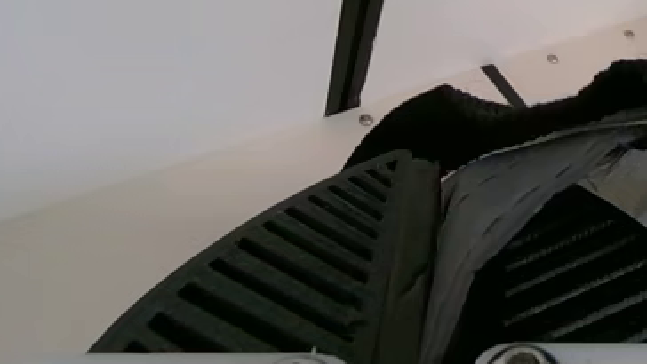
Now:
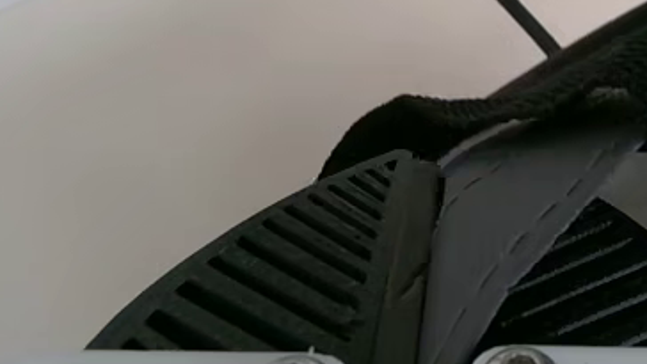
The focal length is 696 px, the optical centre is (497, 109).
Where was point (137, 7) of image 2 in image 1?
[302, 160]
